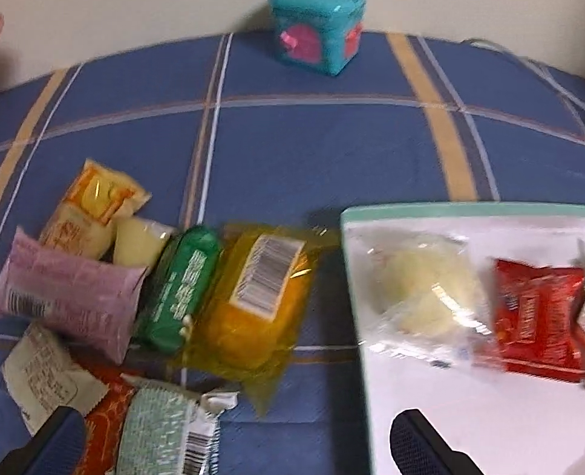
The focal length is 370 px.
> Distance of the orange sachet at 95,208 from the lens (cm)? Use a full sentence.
Relative to the camera, the orange sachet at 95,208 sits at a depth of 23.9 cm.
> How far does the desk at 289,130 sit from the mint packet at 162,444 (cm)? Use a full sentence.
A straight line from the mint packet at 162,444 to the desk at 289,130 would be 25.6 cm long.
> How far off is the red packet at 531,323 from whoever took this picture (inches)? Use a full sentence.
The distance from the camera to the red packet at 531,323 is 7.3 in.
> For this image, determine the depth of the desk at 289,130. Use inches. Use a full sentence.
The z-distance from the camera to the desk at 289,130 is 12.2 in.
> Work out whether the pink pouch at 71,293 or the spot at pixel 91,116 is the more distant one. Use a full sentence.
Between the pink pouch at 71,293 and the spot at pixel 91,116, the greater distance from the camera belongs to the spot at pixel 91,116.
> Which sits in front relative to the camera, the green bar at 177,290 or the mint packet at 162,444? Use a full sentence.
Weighing the green bar at 177,290 against the mint packet at 162,444 for camera distance, the nearer is the mint packet.
